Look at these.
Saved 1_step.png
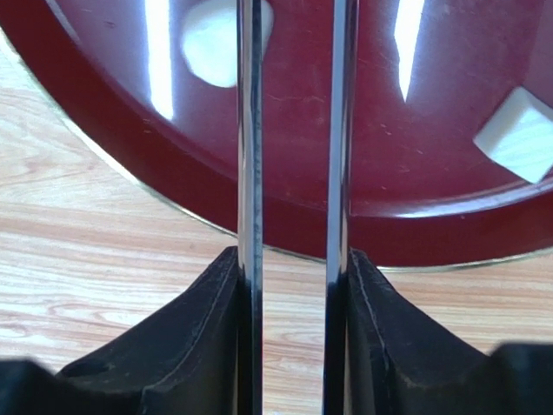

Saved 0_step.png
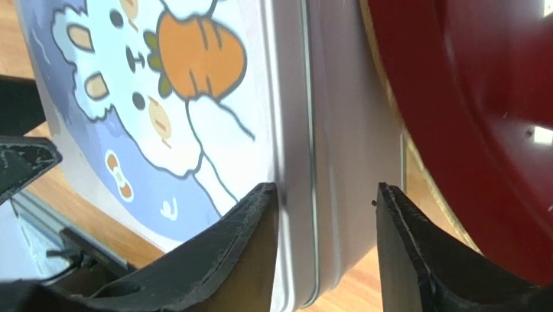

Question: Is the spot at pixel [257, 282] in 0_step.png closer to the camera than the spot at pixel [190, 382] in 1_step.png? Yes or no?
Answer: No

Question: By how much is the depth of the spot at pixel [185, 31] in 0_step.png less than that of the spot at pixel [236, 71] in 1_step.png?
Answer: 3.9 cm

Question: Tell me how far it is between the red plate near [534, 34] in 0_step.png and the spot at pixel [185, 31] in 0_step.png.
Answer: 10.6 cm

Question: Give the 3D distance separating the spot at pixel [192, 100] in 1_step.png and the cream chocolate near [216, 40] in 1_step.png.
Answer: 3.7 cm

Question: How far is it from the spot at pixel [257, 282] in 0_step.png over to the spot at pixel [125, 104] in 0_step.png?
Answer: 12.5 cm

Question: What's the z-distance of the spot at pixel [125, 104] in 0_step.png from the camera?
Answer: 20.5 cm

